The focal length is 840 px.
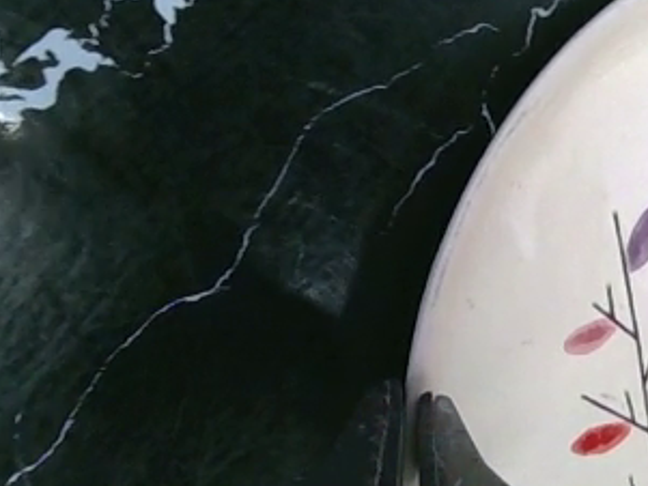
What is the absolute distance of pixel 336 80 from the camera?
0.165 metres

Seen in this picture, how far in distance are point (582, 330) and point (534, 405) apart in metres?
0.018

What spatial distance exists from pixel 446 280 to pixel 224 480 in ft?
0.193

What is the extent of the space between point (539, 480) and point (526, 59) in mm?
88

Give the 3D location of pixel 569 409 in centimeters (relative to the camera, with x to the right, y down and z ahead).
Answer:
(5.1, 3.5, 16.8)

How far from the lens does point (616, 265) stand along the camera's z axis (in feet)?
0.552

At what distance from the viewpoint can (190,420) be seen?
162 millimetres

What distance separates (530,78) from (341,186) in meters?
0.047

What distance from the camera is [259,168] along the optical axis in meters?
0.162

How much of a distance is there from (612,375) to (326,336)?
6.1 cm

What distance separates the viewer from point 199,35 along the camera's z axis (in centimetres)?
15.8

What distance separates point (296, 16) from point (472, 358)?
73 mm

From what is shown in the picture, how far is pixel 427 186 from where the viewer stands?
6.72 inches

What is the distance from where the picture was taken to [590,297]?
0.549 ft

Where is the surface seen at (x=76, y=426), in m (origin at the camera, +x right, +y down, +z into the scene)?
(-0.045, 0.034, 0.158)

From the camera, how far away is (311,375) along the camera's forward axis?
168mm

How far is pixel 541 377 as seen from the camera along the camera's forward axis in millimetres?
165

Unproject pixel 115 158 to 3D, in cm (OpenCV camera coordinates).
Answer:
(-3.6, -1.5, 15.6)
